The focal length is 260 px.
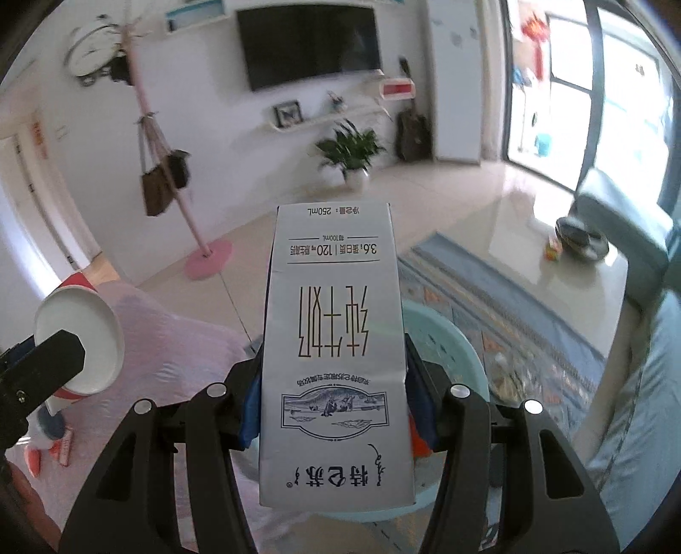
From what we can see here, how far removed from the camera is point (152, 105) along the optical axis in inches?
37.47

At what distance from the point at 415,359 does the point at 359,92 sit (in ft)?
7.00

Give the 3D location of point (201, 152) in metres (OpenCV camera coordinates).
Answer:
(-0.841, -0.765, 1.312)

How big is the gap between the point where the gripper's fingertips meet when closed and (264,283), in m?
1.25

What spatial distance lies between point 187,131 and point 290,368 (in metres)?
1.66

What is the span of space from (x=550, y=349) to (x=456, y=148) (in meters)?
2.17

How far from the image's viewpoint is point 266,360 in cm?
9.7

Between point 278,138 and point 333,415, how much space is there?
5.936 feet

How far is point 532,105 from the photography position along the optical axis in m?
1.99

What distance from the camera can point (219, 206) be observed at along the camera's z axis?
62.18 inches

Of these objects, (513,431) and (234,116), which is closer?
(513,431)

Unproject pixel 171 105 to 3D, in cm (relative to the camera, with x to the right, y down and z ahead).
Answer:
(-96.3, -98.9, 102.6)

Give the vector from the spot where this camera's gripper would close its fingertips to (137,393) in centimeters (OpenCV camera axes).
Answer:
(-19.9, 7.6, 5.1)

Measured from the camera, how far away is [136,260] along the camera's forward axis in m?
1.38

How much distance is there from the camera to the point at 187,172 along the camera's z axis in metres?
1.18

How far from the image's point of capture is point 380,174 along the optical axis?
6.804 ft

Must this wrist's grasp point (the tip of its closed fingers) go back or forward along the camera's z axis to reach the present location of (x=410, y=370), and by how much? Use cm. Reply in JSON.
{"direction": "back", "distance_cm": 3.3}

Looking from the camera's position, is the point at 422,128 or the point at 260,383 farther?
the point at 422,128

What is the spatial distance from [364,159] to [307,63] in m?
0.80

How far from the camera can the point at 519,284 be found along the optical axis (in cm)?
61.7

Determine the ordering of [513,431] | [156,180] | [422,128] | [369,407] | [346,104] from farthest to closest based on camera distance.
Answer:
[422,128], [346,104], [156,180], [369,407], [513,431]

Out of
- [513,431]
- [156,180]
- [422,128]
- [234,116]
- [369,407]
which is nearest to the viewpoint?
[513,431]

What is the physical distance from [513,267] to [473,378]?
58.6cm

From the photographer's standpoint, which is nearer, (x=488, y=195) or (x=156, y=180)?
(x=156, y=180)

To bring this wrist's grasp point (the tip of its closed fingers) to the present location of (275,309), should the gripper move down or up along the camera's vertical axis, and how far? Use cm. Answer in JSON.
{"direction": "up", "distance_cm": 2.3}

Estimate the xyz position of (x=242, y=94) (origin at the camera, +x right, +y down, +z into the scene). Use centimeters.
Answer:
(-59.5, -111.7, 123.8)

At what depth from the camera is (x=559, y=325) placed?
1.623 feet
